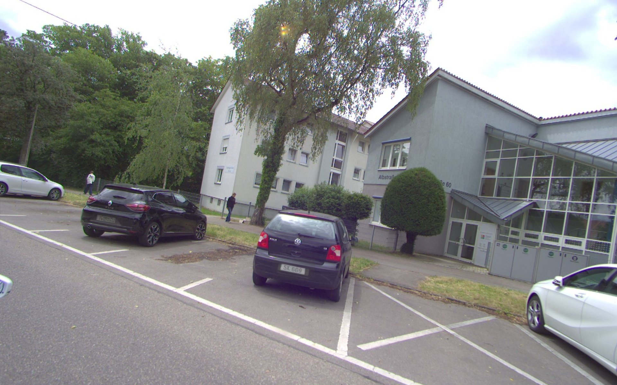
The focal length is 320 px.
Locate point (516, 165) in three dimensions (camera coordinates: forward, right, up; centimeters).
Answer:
(2024, 1316, 218)

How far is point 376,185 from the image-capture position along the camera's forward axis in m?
20.2

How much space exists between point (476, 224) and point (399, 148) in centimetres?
591

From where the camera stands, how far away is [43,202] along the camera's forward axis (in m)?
14.7

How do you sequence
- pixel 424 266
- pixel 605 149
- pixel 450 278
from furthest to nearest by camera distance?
1. pixel 605 149
2. pixel 424 266
3. pixel 450 278

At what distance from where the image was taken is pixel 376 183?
20150mm

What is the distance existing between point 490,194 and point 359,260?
1367 cm

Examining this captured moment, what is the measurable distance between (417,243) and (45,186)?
1869cm

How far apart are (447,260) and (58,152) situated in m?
33.3

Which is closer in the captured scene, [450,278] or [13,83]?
[450,278]

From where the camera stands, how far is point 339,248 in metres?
5.31

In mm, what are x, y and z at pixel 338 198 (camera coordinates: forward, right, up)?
(15494, 1392, 131)

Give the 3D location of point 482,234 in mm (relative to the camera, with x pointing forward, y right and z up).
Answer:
(15984, 8718, -1610)

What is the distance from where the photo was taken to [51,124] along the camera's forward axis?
2074 centimetres

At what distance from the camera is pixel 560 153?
15.1 metres

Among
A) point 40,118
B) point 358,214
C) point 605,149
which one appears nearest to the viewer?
point 358,214

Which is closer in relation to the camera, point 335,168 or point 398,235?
point 398,235

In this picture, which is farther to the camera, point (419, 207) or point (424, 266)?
point (419, 207)

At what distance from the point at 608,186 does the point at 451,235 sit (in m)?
8.77

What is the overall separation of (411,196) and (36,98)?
2316 cm

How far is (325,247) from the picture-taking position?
5213mm

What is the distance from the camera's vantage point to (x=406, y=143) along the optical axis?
1864 centimetres

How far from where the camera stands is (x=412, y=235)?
48.7ft
